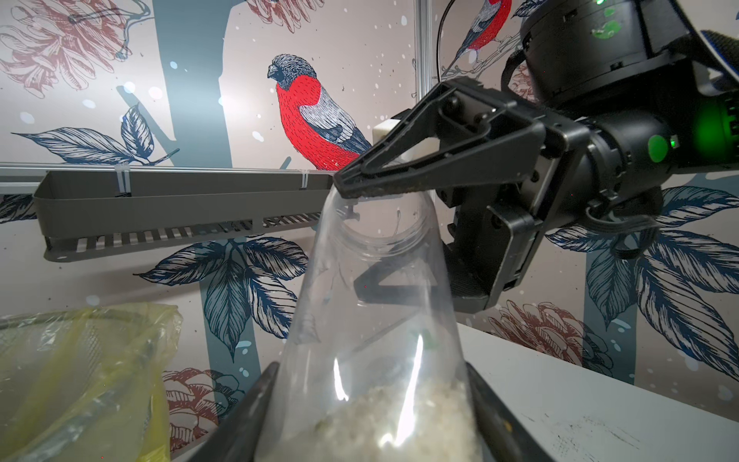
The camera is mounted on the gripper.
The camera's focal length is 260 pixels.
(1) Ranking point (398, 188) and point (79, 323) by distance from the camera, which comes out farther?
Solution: Point (79, 323)
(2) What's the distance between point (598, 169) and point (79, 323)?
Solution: About 41.1 centimetres
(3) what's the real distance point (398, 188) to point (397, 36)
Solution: About 85.0 centimetres
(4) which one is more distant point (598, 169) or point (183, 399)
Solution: Point (183, 399)
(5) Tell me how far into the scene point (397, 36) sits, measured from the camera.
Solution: About 77.6 centimetres
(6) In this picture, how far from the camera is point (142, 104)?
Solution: About 40.8 centimetres
